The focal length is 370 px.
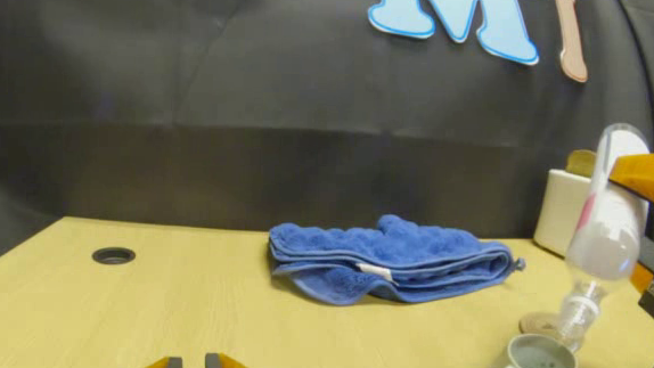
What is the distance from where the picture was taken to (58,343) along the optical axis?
20.6 centimetres

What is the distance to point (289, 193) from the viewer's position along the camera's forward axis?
22.85 inches

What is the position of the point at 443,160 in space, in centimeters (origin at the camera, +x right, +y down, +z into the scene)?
(20.9, -4.7, 62.0)

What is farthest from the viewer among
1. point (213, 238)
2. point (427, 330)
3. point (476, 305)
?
point (213, 238)

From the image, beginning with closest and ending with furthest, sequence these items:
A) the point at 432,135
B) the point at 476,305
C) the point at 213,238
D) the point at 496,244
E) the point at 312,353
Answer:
the point at 312,353 → the point at 476,305 → the point at 496,244 → the point at 213,238 → the point at 432,135

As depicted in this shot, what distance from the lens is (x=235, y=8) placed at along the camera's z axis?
0.493 meters

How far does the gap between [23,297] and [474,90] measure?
2.443 ft

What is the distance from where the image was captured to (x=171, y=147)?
0.512m

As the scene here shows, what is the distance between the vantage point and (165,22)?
46.0 cm

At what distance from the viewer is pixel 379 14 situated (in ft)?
1.811

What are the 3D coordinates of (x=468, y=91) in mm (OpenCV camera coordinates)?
(268, -181, 607)

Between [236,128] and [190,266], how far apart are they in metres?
0.240

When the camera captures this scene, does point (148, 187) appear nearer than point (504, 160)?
Yes

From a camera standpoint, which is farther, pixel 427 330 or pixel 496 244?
pixel 496 244

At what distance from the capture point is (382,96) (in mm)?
574

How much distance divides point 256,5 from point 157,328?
1.709ft

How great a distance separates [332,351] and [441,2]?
63.2 cm

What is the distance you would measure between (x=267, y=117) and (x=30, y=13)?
0.430 metres

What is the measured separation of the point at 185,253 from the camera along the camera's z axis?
1.518 ft

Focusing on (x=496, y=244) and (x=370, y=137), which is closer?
(x=496, y=244)

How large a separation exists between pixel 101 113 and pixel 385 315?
49.9 centimetres

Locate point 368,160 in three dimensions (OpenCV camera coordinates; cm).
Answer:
(6.9, -4.3, 59.0)

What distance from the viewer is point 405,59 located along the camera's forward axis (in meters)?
0.574
